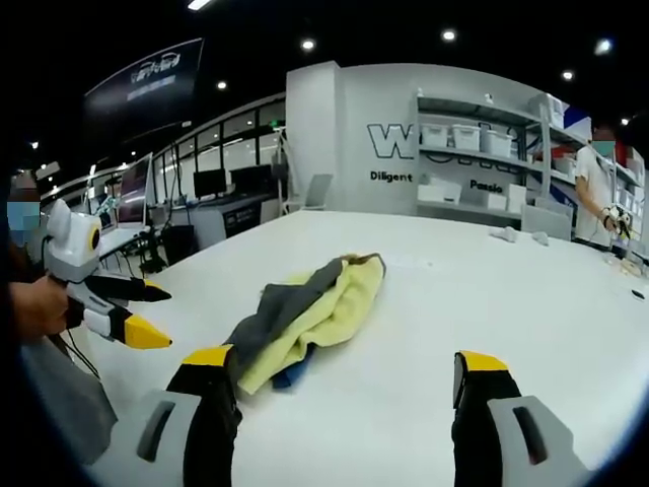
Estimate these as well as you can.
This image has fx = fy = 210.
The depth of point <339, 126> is 2.331m.
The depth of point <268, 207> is 2.517m.
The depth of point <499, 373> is 0.065m.
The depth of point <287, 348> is 0.227m.
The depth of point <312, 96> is 2.166m.
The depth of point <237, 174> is 3.416m.
